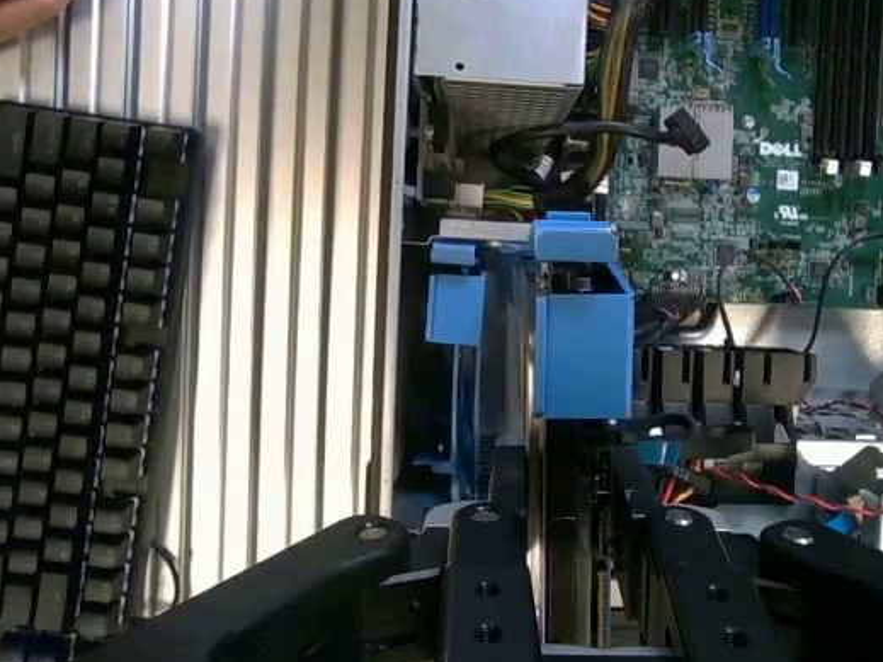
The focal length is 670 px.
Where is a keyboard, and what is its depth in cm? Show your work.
Location: (58, 376)
Edge pixels: (82, 114), (82, 644)
Span in pixels = 644 - 114 = 530 px
Real span: about 29.3 cm
Distance from the camera = focal length * real span / span in pixels = 670 * 29.3 / 530 = 37.0 cm
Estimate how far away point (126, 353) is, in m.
0.36
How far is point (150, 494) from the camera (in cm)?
38.7
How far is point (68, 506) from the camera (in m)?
0.36
